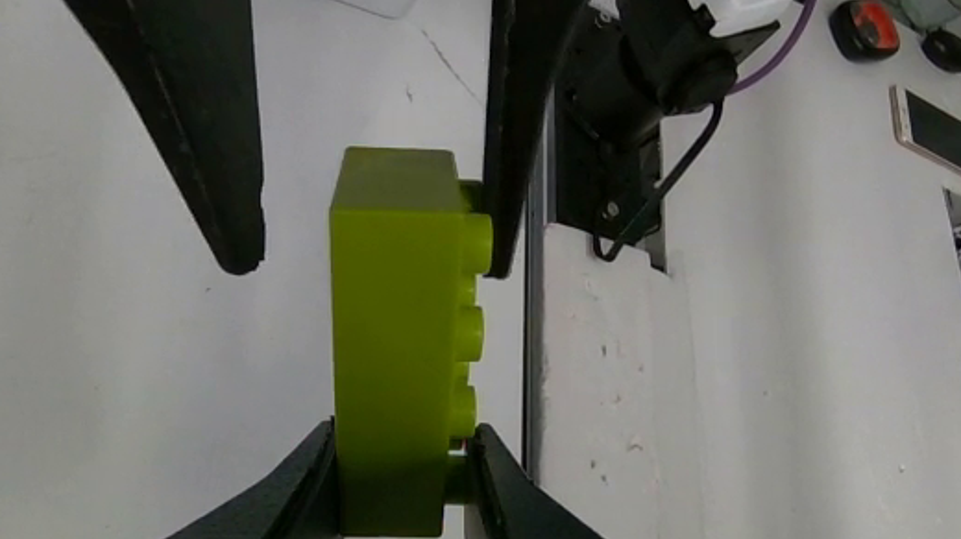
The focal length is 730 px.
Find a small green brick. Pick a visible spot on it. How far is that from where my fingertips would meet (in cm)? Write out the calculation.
Where the fingertips would meet: at (406, 437), depth ~ 14.9 cm
Small green brick: at (411, 246), depth ~ 10.3 cm
Forward = object depth - fingertip depth = 10.3 - 14.9 = -4.6 cm
Right of the fingertips ~ 0.2 cm
Down from the fingertips ~ -3.3 cm
Total distance = sqrt(forward**2 + right**2 + down**2) = sqrt((-4.6)**2 + 0.2**2 + (-3.3)**2) = 5.7 cm
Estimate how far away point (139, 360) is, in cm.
35.5
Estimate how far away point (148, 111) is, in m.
0.105
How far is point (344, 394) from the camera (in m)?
0.116
